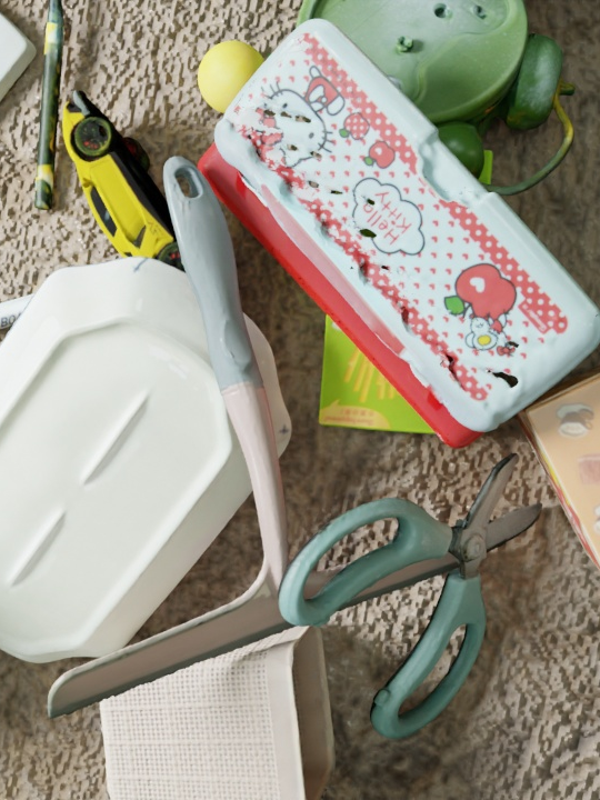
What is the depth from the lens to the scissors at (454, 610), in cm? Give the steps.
Opposite edges: (305, 625), (514, 455)
Physical span across the line of sight ~ 14.3 cm
Apparent span = sqrt((514 - 305)**2 + (625 - 455)**2) = 269 px
Focal length ~ 1020 px
Distance = focal length * physical span / apparent span = 1020 * 14.3 / 269 = 54.2 cm
